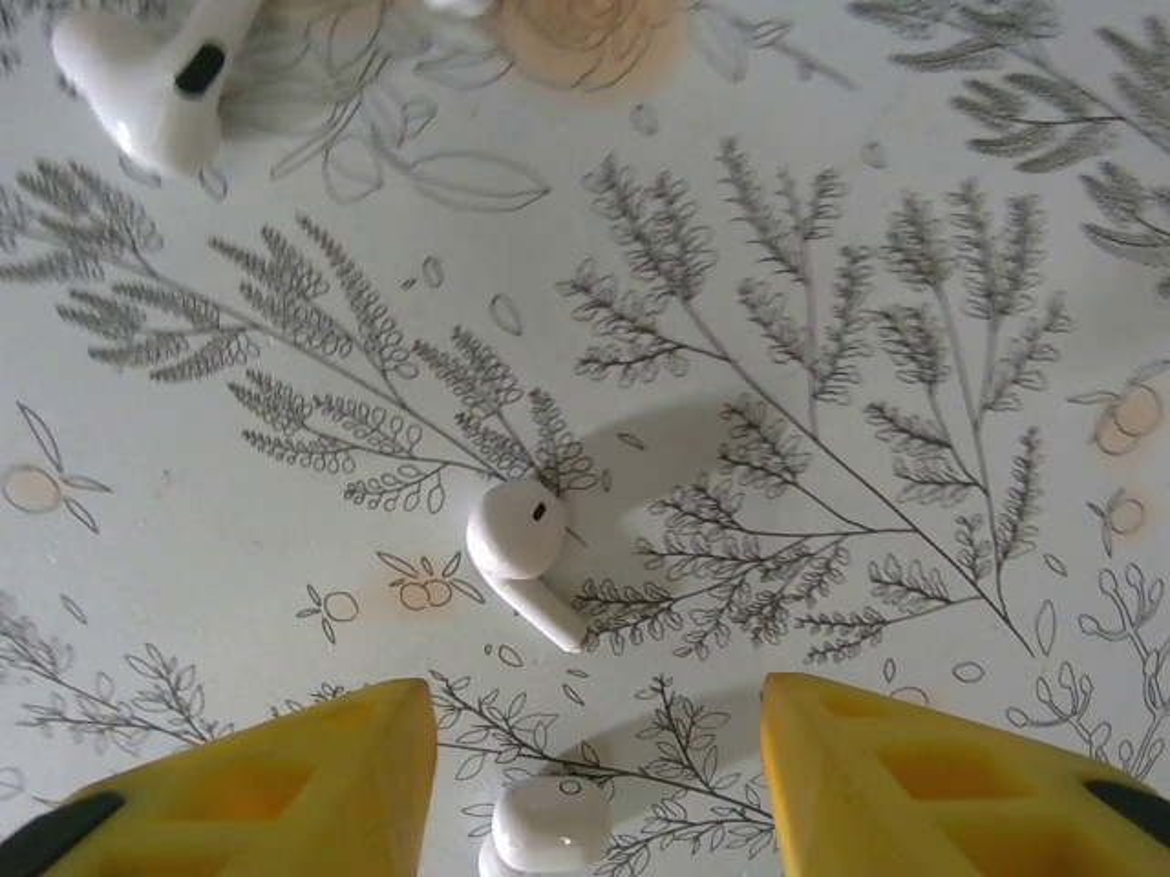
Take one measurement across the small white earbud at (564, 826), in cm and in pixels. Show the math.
Real size: about 2.1 cm
Opposite edges: (492, 826), (611, 826)
Size in the image = 611 - 492 = 119 px
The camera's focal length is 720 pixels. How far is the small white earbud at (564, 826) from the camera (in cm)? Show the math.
Distance from the camera = focal length * real size / size in the image = 720 * 2.1 / 119 = 12.7 cm
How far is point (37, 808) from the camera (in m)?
0.127
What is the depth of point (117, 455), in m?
0.114
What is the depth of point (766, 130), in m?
0.112
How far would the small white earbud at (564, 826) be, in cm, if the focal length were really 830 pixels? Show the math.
Distance from the camera = focal length * real size / size in the image = 830 * 2.1 / 119 = 14.6 cm
